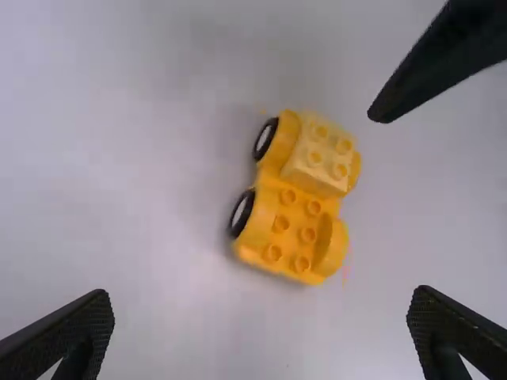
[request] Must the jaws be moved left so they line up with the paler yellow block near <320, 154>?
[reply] No
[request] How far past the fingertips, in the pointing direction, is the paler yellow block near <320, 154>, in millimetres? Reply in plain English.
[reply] The approach-axis offset between the TCP and the paler yellow block near <320, 154> is 78 millimetres.
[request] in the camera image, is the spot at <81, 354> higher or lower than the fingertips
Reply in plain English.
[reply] The spot at <81, 354> is lower in the camera image.
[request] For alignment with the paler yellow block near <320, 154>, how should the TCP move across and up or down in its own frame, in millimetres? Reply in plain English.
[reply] To line the gripper up with the paler yellow block near <320, 154> in its own frame, it should move 30 millimetres to the right and 21 millimetres up.
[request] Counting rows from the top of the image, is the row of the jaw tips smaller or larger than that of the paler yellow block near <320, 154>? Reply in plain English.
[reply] The row number is larger for the jaw tips.
